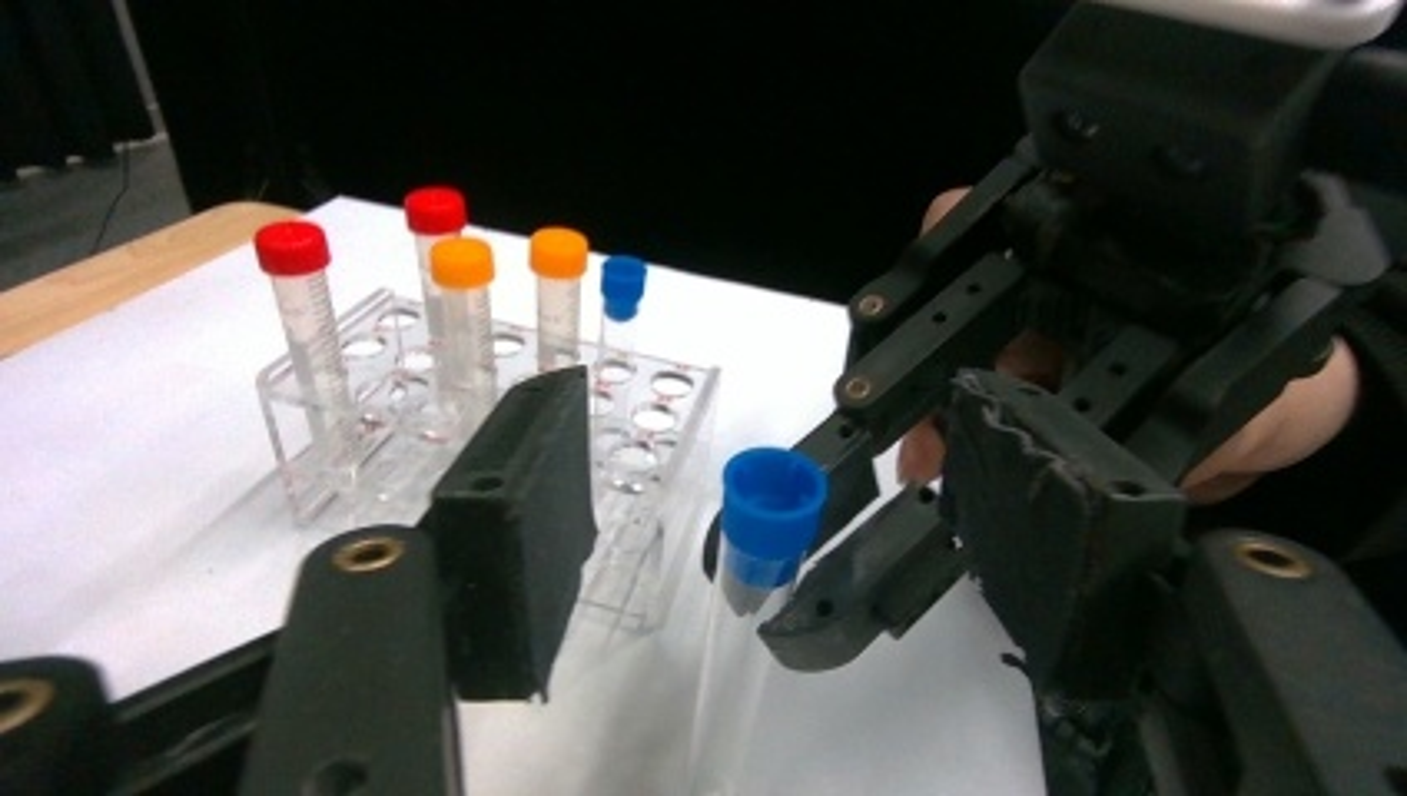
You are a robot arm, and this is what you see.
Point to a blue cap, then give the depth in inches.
[771, 505], 4.7 inches
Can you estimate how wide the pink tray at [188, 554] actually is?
I don't see any pink tray in this image.
